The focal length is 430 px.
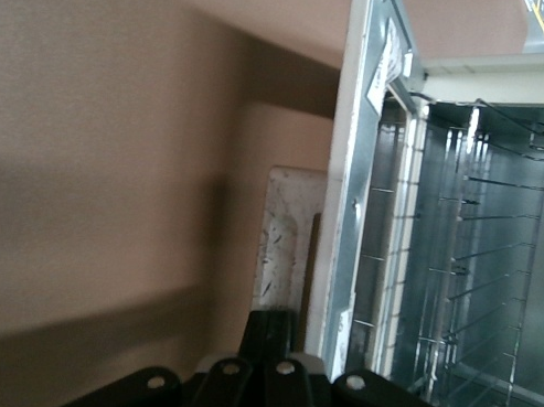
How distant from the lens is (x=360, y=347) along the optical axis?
0.972 ft

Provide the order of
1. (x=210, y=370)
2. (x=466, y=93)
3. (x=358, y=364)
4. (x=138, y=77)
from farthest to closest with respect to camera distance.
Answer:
(x=358, y=364), (x=466, y=93), (x=138, y=77), (x=210, y=370)

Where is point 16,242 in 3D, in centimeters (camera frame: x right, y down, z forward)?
(-9.1, 1.4, 15.7)

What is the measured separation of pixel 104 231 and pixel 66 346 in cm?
4.8

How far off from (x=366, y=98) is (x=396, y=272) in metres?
0.18

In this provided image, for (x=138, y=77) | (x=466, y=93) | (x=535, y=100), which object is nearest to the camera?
(x=138, y=77)

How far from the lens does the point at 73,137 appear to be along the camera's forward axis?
165mm

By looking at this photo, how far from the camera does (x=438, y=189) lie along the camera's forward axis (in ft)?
1.02

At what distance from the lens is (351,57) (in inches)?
5.37

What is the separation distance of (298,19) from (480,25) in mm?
329

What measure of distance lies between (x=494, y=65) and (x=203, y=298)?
21.4 centimetres

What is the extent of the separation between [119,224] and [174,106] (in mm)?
57

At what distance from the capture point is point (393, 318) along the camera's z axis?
11.85 inches

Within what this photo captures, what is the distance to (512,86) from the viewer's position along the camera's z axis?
0.24 metres

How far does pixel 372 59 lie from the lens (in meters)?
0.14

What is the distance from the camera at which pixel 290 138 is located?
255mm

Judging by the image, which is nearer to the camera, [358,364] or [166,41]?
[166,41]

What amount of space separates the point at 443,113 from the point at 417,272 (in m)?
0.12

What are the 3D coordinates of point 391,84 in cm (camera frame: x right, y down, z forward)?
(5.9, -5.9, 20.3)

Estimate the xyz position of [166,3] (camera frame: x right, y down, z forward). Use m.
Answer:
(-0.046, -0.087, 0.183)

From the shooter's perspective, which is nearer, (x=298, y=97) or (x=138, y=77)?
(x=138, y=77)

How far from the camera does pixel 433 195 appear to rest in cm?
30.7

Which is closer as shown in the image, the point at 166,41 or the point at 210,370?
the point at 210,370
